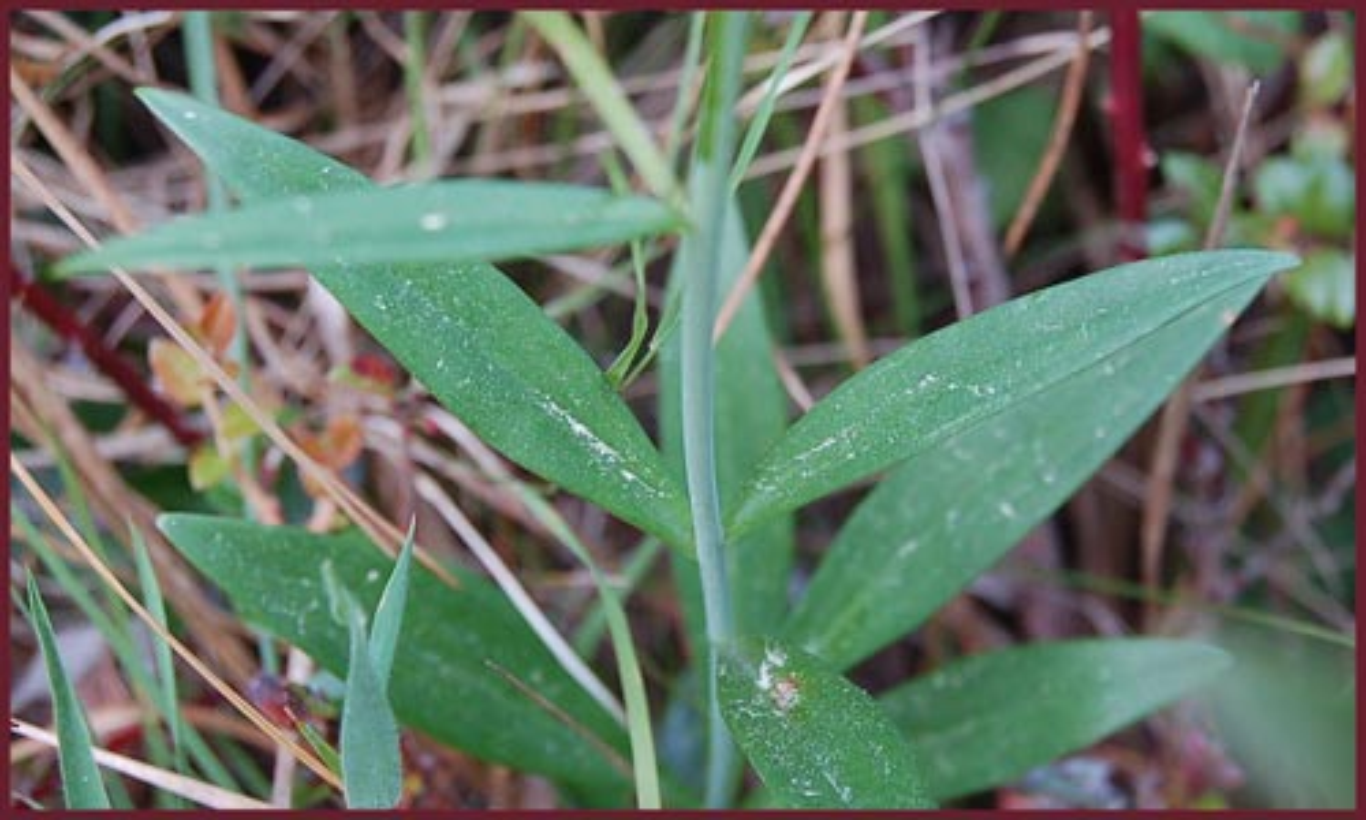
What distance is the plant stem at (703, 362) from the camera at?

318 millimeters.

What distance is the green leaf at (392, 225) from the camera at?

273 millimeters.

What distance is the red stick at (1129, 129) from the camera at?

478 millimeters.

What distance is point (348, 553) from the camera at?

402 millimeters.

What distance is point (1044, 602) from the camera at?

529 millimeters.

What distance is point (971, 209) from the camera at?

528 millimeters.

